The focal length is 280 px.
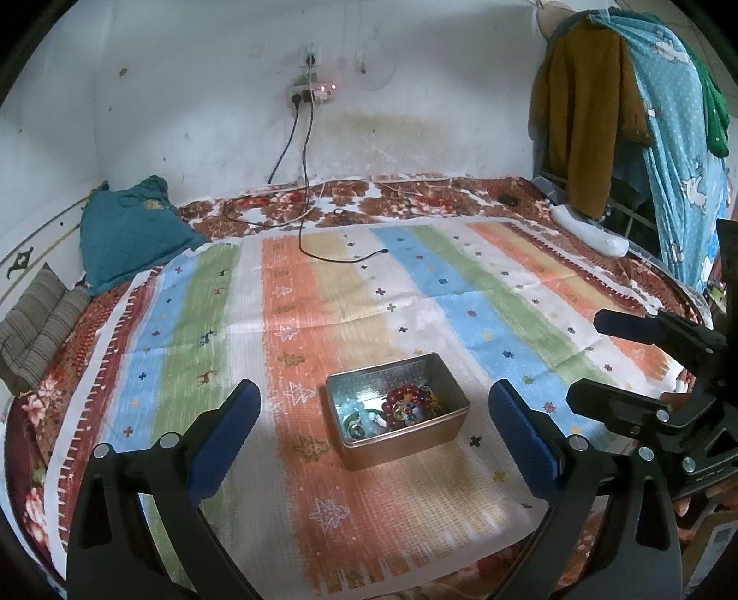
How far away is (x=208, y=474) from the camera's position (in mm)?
62

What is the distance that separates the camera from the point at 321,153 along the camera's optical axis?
987 millimetres

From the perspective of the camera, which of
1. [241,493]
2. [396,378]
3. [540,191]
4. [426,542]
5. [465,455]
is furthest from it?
[540,191]

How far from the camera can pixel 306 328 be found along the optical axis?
463 mm

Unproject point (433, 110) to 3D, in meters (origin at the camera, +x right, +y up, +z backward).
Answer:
(0.253, 0.819, -0.979)

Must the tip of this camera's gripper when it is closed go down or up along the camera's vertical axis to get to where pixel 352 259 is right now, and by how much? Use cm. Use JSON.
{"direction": "up", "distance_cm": 14.0}

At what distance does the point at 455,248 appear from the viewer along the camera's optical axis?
0.75 meters

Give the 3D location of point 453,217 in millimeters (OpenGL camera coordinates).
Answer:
(284, 310, -957)

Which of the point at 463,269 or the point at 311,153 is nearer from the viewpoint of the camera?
the point at 463,269

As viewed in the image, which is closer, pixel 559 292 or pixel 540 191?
pixel 559 292

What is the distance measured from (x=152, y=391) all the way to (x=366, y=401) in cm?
32.8

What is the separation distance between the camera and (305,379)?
0.37 m

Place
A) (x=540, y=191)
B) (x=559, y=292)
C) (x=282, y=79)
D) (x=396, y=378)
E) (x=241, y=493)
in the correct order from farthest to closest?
(x=540, y=191)
(x=282, y=79)
(x=559, y=292)
(x=396, y=378)
(x=241, y=493)

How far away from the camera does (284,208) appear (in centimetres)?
90.7

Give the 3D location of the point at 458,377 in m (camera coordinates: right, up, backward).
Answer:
(0.120, -0.104, -0.383)

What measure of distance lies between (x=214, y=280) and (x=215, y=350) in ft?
0.78

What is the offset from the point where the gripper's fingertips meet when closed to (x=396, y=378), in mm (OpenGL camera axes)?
(29, -57, -213)

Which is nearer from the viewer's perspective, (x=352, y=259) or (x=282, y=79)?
(x=352, y=259)

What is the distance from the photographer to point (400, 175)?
112.3 cm

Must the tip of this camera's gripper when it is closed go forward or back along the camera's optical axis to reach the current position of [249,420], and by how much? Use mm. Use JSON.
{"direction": "back", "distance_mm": 34}

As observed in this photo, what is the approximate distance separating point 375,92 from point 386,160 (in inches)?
11.94

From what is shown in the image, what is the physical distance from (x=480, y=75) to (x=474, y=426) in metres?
1.36

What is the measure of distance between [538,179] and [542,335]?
1152 mm

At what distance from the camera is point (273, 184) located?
3.301ft

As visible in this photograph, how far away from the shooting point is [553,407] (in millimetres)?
327

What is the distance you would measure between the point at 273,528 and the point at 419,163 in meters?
1.27

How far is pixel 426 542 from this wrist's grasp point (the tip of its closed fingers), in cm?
20.5
